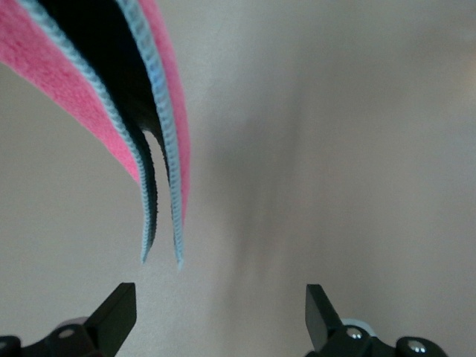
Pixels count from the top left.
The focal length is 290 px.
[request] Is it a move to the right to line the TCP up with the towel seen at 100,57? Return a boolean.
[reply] False
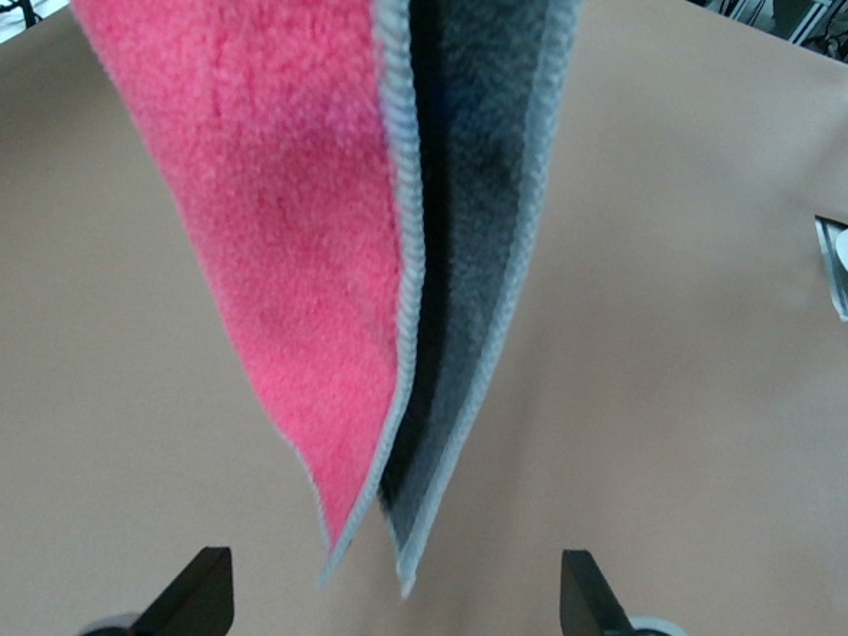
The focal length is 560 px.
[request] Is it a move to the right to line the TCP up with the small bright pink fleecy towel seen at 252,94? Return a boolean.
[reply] False
